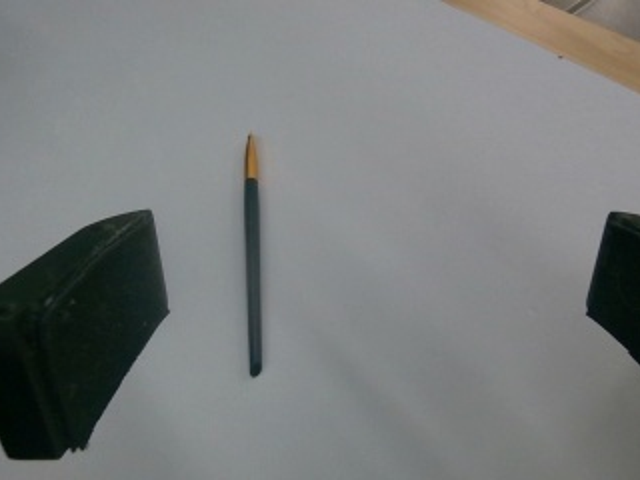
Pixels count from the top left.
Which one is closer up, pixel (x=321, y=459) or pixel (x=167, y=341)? Comparing how far pixel (x=321, y=459) and pixel (x=167, y=341) are from the camera, the nearer is pixel (x=321, y=459).
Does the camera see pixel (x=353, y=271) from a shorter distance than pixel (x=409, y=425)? Nope.
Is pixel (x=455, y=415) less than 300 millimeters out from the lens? Yep.
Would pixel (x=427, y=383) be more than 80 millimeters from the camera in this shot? Yep.
